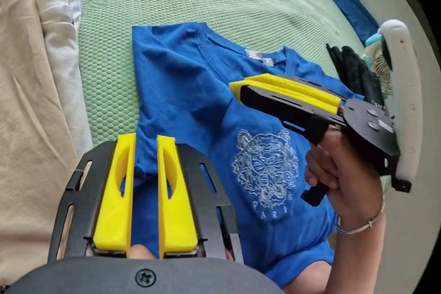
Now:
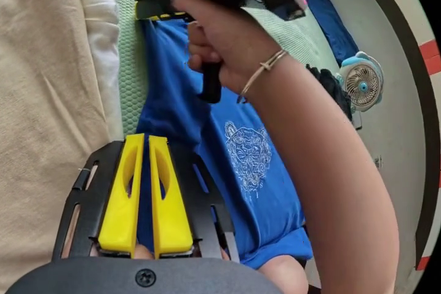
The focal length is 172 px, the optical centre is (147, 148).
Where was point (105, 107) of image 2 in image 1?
[61, 97]
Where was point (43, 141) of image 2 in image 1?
[11, 129]
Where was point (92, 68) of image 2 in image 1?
[46, 63]
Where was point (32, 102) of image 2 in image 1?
[5, 98]
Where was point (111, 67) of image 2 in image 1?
[66, 60]
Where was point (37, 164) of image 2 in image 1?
[8, 150]
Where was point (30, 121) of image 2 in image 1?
[3, 114]
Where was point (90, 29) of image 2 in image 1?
[45, 31]
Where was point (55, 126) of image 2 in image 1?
[20, 116]
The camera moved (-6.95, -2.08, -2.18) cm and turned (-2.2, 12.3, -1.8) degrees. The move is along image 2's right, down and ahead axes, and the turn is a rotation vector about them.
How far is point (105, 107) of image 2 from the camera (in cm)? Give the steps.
Same point in image 1: (61, 97)
Lens distortion: too large to triangulate
Depth: about 14.2 cm
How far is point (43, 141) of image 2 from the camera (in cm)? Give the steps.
Same point in image 1: (11, 129)
Lens distortion: too large to triangulate
Depth: about 12.4 cm
